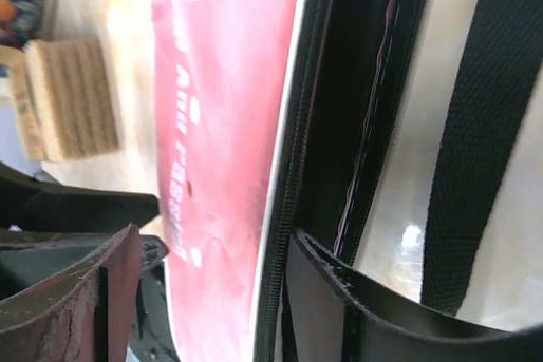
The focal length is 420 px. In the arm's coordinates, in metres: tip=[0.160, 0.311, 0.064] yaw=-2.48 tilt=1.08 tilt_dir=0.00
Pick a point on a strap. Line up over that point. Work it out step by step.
Strap: pixel (516, 17)
Where the gripper would land: (248, 227)
Error right in the image ≈ 0.063 m
Error up in the image ≈ 0.074 m
Image right, in the arm's axes = (cos(yaw), sin(yaw)) = (cos(-2.48), sin(-2.48)) = (-0.789, -0.614)
Image up, in the arm's axes = (-sin(yaw), cos(yaw)) = (0.614, -0.789)
Move = error right · image right + error up · image up = 0.063 · (-0.789, -0.614) + 0.074 · (0.614, -0.789) = (-0.004, -0.097) m
Goal = tip + move = (0.160, 0.311) + (-0.004, -0.097) = (0.156, 0.214) m
Distance to move = √((-0.004)² + (-0.097)²) = 0.097 m
Lined up to begin with (within 0.02 m)? 0.097 ≥ 0.02, so no
